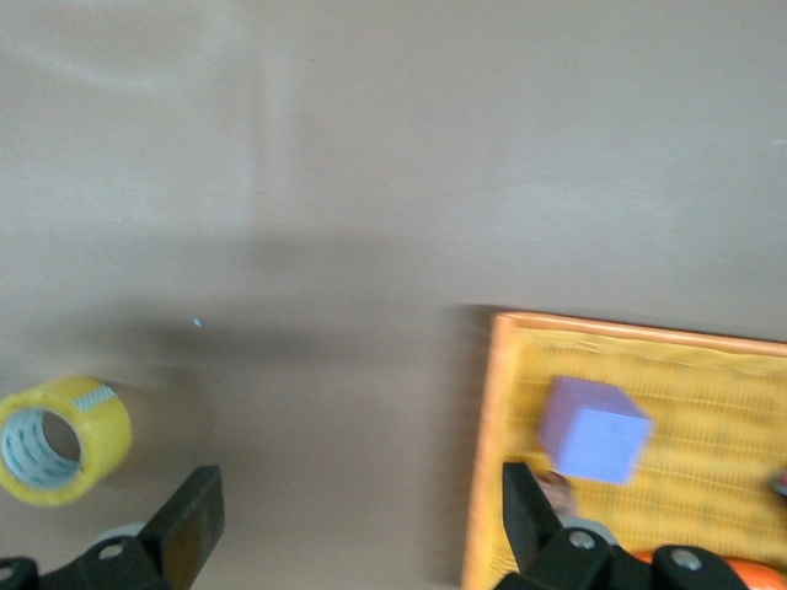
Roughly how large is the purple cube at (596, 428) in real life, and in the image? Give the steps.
True span ≈ 8.4 cm
Edge pixels: (583, 479), (608, 385)
Span in the image = √((608 - 583)² + (479 - 385)²) = 97 px
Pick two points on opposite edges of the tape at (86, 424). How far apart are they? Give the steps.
True span ≈ 11.5 cm
Edge pixels: (66, 377), (66, 503)
Span in the image = 503 - 377 = 126 px
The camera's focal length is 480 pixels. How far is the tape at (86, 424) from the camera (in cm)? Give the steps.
Depth = focal length × true span / span in the image = 480 × 11.5 / 126 = 43.8 cm
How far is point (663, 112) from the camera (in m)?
0.406
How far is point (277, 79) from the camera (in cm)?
42.1
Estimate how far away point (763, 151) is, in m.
0.405
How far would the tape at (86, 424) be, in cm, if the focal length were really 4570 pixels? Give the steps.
Depth = focal length × true span / span in the image = 4570 × 11.5 / 126 = 417.1 cm
